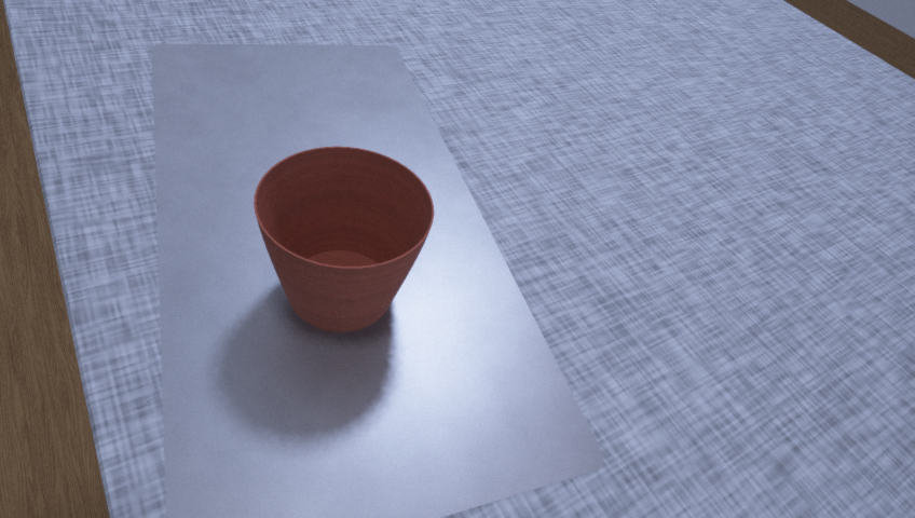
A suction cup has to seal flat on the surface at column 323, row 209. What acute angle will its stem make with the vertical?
78 degrees

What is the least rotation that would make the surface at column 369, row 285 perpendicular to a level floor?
10 degrees

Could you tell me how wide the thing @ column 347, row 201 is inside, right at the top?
3.7 in

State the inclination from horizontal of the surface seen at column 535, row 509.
0 degrees

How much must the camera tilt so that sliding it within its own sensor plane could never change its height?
44 degrees

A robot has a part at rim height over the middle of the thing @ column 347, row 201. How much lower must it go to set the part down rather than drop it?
2.9 in

